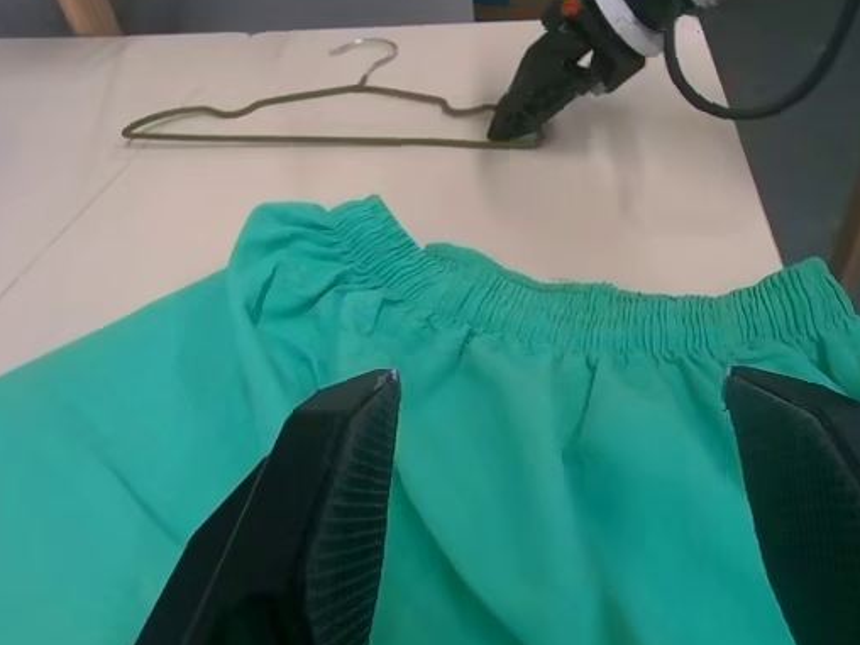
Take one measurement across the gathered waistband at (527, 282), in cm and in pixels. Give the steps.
Physical size ≈ 19.7 cm
Endpoints: (349, 257), (838, 326)
Size in pixels = √((838 − 349)² + (326 − 257)²) = 494 px
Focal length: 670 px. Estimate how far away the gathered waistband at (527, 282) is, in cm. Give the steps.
Depth = focal length × physical size / size in pixels = 670 × 19.7 / 494 = 26.7 cm
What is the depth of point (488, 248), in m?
0.330
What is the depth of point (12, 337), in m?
0.298
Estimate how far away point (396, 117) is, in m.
0.439
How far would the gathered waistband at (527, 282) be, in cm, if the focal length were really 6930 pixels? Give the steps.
Depth = focal length × physical size / size in pixels = 6930 × 19.7 / 494 = 276.4 cm
